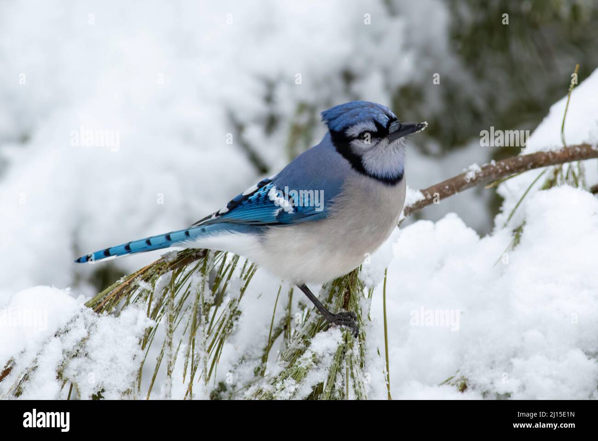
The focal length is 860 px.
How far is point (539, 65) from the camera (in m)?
0.771
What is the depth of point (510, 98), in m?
0.758
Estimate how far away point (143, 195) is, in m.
0.706
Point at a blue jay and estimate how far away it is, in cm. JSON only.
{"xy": [311, 206], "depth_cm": 58.4}
